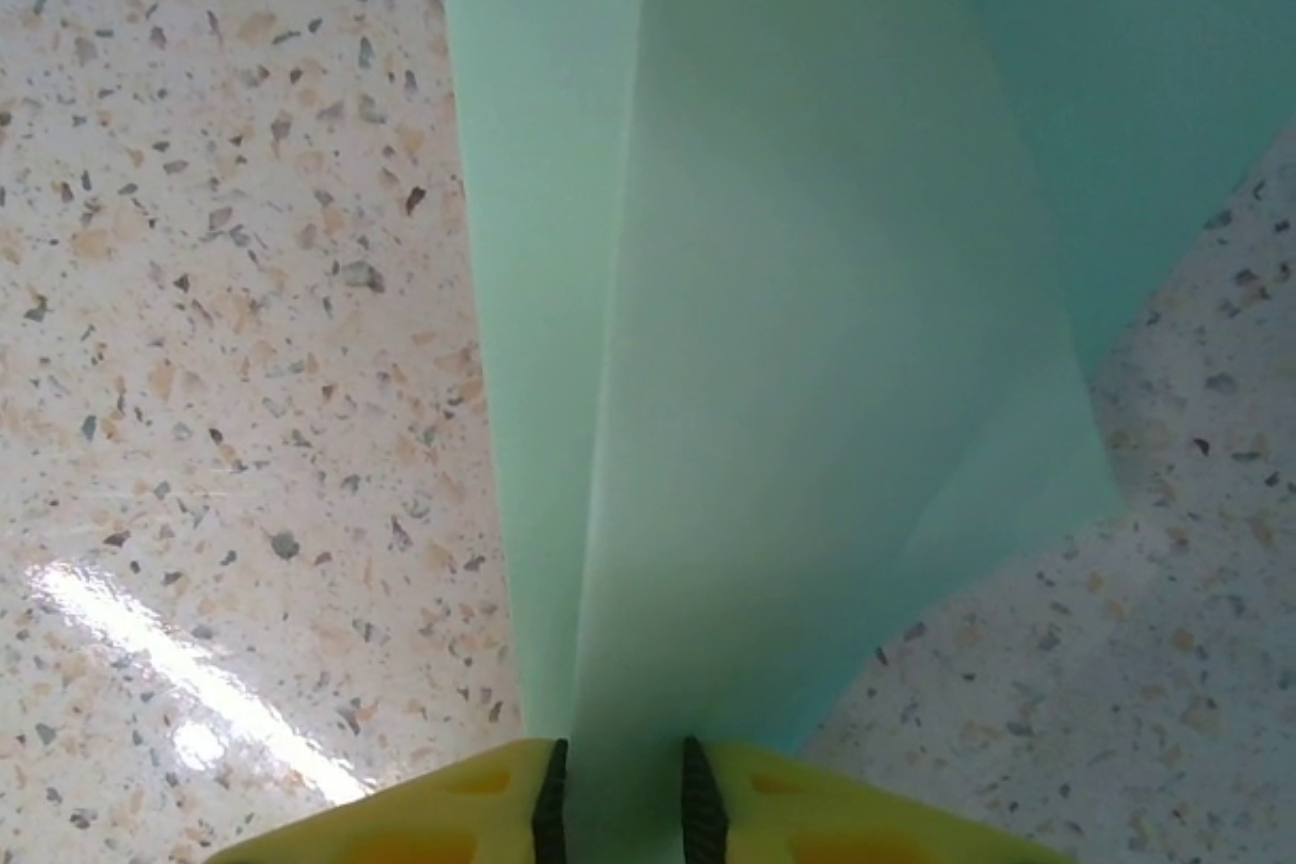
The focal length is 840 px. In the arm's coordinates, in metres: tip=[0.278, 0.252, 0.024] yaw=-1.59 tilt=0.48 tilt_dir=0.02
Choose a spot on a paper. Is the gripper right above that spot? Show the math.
Paper: at (771, 248)
Spot straight below the gripper: (629, 751)
Gap right in the picture ≈ 0.018 m
Gap up in the picture ≈ 0.061 m
Picture right, in the arm's axes = (cos(yaw), sin(yaw)) = (cos(-1.59), sin(-1.59)) = (-0.019, -1.000)
Picture up, in the arm's axes = (-sin(yaw), cos(yaw)) = (1.000, -0.019)
Move = gap right * picture right + gap up * picture up = 0.018 * (-0.019, -1.000) + 0.061 * (1.000, -0.019) = (0.061, -0.019) m
New position = tip + move = (0.278, 0.252) + (0.061, -0.019) = (0.339, 0.233) m
Distance to move = sqrt(0.061^2 + (-0.019)^2) = 0.064 m
Lined up (within 0.02 m)? 0.064 >= 0.02, so no
